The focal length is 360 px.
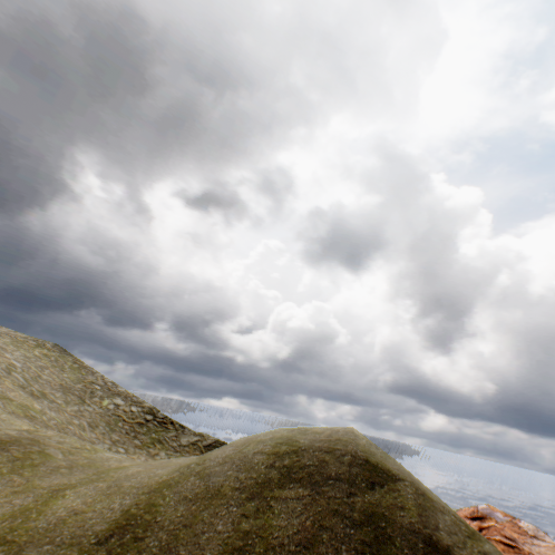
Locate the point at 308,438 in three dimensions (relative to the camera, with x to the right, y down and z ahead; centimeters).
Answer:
(112, 577, 1273)

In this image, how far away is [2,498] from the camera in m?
10.5

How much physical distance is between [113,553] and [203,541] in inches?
77.9

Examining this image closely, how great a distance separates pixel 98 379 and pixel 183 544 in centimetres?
3442

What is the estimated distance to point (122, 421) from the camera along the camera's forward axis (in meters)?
33.2

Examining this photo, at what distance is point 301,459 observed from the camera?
36.7 ft

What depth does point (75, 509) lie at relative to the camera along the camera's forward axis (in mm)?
9625

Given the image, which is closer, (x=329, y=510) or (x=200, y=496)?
(x=329, y=510)

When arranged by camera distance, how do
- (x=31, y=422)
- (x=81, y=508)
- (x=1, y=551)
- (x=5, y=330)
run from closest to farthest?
(x=1, y=551) → (x=81, y=508) → (x=31, y=422) → (x=5, y=330)

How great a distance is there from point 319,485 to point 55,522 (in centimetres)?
686

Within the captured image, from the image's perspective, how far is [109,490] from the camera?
34.5 feet

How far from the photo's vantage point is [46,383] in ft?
99.8

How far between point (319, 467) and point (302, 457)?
0.68 meters

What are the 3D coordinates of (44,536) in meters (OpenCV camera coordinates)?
(-5.52, 6.17, 8.62)

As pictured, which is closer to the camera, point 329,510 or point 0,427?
point 329,510

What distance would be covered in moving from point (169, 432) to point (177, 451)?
2496 millimetres

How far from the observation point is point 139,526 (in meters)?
8.89

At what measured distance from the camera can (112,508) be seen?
966cm

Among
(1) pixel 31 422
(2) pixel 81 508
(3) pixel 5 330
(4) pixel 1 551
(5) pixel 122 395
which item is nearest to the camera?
(4) pixel 1 551

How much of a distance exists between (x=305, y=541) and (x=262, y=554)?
1.06m

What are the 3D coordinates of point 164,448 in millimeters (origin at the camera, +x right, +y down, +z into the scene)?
(-10070, 15404, 32276)

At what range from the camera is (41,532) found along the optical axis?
8.77 m

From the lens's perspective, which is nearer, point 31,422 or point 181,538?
point 181,538
